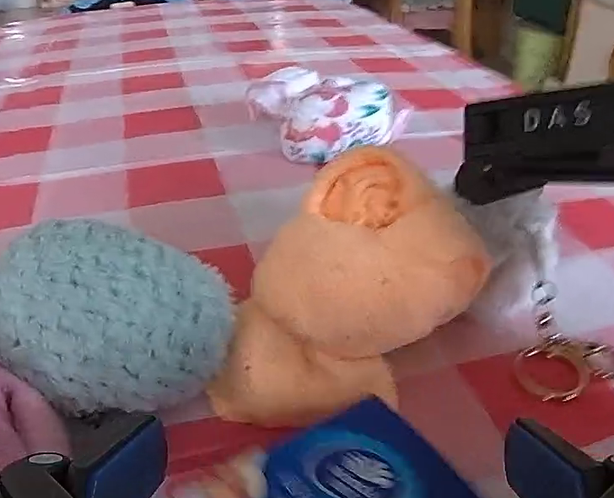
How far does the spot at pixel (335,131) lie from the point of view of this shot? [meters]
Roughly 0.35 meters from the viewpoint.

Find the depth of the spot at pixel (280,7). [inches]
The depth is 32 inches.

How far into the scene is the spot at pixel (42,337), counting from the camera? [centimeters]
Roughly 16 centimeters from the viewpoint.

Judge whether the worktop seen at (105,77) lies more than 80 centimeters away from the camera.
no

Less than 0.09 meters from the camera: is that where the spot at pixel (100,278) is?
no

